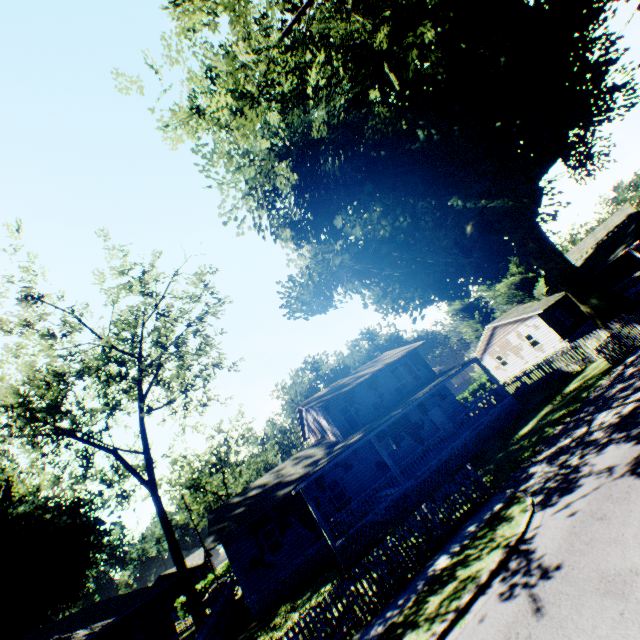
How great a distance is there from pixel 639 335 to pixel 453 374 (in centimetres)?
994

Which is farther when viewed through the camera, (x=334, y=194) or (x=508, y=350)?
(x=508, y=350)

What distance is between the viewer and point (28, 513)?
24547 mm

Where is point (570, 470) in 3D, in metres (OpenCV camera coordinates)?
(7.68, 4.61, 9.80)

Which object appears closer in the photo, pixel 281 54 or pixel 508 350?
pixel 281 54

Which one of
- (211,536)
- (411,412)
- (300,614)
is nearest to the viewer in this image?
(300,614)

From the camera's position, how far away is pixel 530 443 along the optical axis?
47.7 ft

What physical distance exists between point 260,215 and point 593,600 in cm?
2102

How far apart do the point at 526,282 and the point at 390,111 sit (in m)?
27.2

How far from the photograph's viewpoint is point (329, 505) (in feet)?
70.1

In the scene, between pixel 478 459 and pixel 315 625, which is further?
pixel 478 459

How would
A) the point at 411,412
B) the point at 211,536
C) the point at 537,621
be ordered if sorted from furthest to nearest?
the point at 411,412
the point at 211,536
the point at 537,621

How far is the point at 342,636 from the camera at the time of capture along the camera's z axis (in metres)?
9.38

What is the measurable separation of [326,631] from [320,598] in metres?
5.98

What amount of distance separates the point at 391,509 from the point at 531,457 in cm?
858

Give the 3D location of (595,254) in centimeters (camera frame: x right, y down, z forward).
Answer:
(3164, -752, 3675)

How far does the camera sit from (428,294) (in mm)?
20375

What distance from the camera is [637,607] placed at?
15.7 feet

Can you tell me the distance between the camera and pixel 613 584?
17.7ft

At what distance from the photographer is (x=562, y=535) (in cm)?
737

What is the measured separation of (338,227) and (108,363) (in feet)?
68.6

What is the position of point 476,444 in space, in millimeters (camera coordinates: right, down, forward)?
(10530, 8377, 21531)

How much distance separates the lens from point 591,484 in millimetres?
8406
